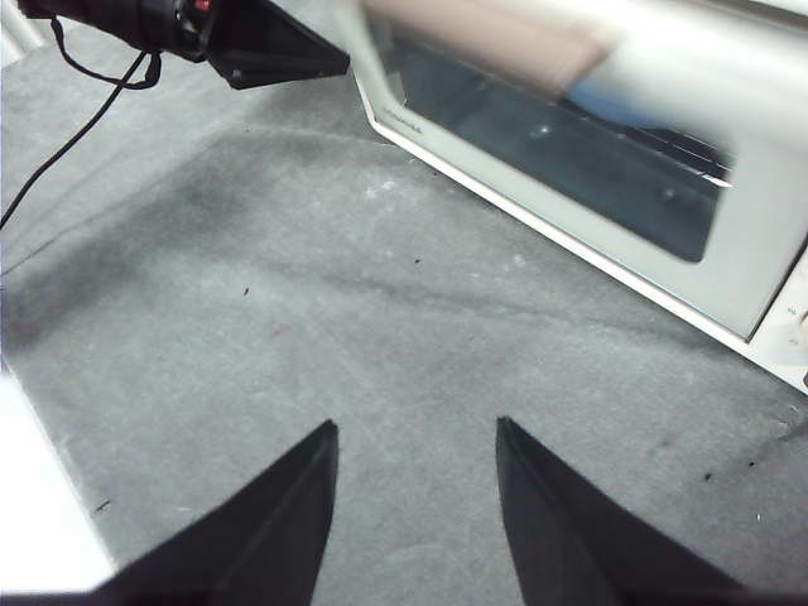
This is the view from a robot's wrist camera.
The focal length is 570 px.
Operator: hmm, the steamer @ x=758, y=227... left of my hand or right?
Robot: right
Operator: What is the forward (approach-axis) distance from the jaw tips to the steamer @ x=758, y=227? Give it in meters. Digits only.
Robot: 0.122
